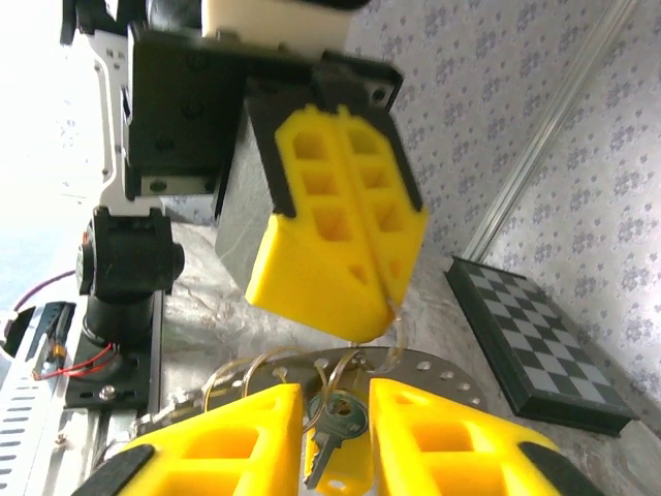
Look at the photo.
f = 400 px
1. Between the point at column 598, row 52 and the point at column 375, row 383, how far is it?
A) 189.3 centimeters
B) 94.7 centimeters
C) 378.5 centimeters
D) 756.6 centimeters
B
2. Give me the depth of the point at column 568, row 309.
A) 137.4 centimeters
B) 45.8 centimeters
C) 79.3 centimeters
C
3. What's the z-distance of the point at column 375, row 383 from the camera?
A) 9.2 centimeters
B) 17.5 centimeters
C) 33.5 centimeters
A
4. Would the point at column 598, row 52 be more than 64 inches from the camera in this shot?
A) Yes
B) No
B
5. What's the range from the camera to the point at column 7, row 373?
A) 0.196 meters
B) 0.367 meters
B
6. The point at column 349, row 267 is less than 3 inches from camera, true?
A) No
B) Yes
A
